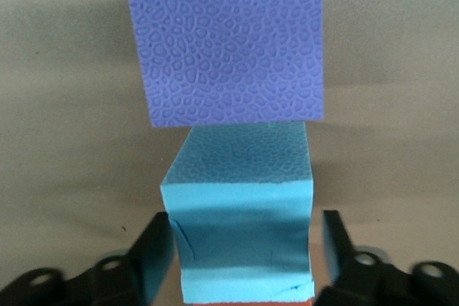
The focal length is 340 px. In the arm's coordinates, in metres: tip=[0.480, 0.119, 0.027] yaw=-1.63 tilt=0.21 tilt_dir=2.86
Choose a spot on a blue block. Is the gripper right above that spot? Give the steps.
Blue block: at (237, 243)
Going straight down, the gripper lands at: (248, 227)
Error right in the picture ≈ -0.001 m
Error up in the picture ≈ 0.017 m (measured in the arm's xy plane; from this camera angle, the point appears below the landing spot)
Picture right, in the arm's axes = (cos(yaw), sin(yaw)) = (cos(-1.63), sin(-1.63)) = (-0.059, -0.998)
Picture up, in the arm's axes = (-sin(yaw), cos(yaw)) = (0.998, -0.059)
Move = error right × picture right + error up × picture up = -0.001 × (-0.059, -0.998) + 0.017 × (0.998, -0.059) = (0.017, 0.000) m
New position = tip + move = (0.480, 0.119) + (0.017, 0.000) = (0.497, 0.119) m
Distance to move = √(0.017² + 0.000²) = 0.017 m
Lined up (within 0.02 m)? 0.017 < 0.02, so yes
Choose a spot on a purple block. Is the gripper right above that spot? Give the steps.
Purple block: at (225, 28)
Going straight down, the gripper lands at: (248, 227)
Error right in the picture ≈ -0.002 m
Error up in the picture ≈ 0.097 m
Picture right, in the arm's axes = (cos(yaw), sin(yaw)) = (cos(-1.63), sin(-1.63)) = (-0.059, -0.998)
Picture up, in the arm's axes = (-sin(yaw), cos(yaw)) = (0.998, -0.059)
Move = error right × picture right + error up × picture up = -0.002 × (-0.059, -0.998) + 0.097 × (0.998, -0.059) = (0.097, -0.004) m
New position = tip + move = (0.480, 0.119) + (0.097, -0.004) = (0.577, 0.115) m
Distance to move = √(0.097² + (-0.004)²) = 0.097 m
Lined up (within 0.02 m)? 0.097 ≥ 0.02, so no
